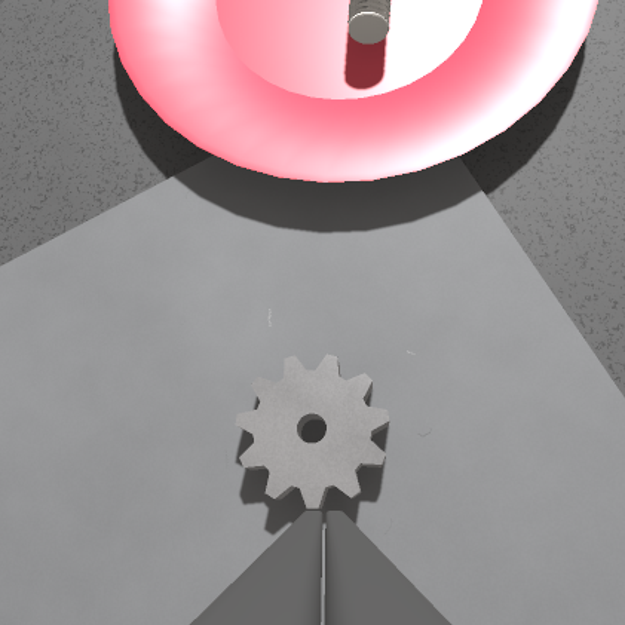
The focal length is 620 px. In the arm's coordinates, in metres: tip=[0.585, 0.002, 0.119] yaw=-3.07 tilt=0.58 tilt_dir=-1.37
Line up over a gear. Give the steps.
Gear: pixel (290, 420)
Where the gripper would land: (343, 521)
Offset right in the image ≈ -0.017 m
Offset up in the image ≈ 0.031 m
Image right, in the arm's axes = (cos(yaw), sin(yaw)) = (cos(-3.07), sin(-3.07)) = (-0.997, -0.072)
Image up, in the arm's axes = (-sin(yaw), cos(yaw)) = (0.072, -0.997)
Move = offset right × image right + offset up × image up = -0.017 × (-0.997, -0.072) + 0.031 × (0.072, -0.997) = (0.019, -0.030) m
New position = tip + move = (0.585, 0.002) + (0.019, -0.030) = (0.604, -0.028) m
Length of the move = √(0.019² + (-0.030)²) = 0.036 m
Already lined up (within 0.02 m)? 0.036 ≥ 0.02, so no
